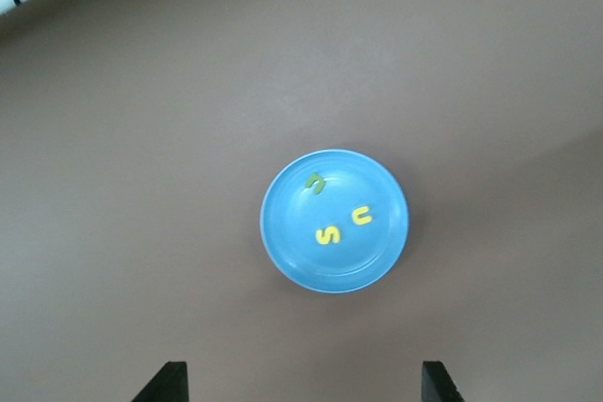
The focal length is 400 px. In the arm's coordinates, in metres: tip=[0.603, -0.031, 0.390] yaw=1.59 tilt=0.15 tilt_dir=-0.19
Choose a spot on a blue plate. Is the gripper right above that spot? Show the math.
Blue plate: pixel (296, 250)
Spot straight below the gripper: (332, 198)
Offset right in the picture: about -0.051 m
Offset up in the picture: about -0.073 m
Picture right, in the arm's axes = (cos(yaw), sin(yaw)) = (cos(1.59), sin(1.59)) = (-0.019, 1.000)
Picture up, in the arm's axes = (-sin(yaw), cos(yaw)) = (-1.000, -0.019)
Move = offset right * picture right + offset up * picture up = -0.051 * (-0.019, 1.000) + (-0.073) * (-1.000, -0.019) = (0.074, -0.050) m
Target = tip + move = (0.603, -0.031) + (0.074, -0.050) = (0.677, -0.081) m
Distance to move = sqrt(0.074^2 + (-0.050)^2) = 0.089 m
Lined up (within 0.02 m)? 0.089 >= 0.02, so no
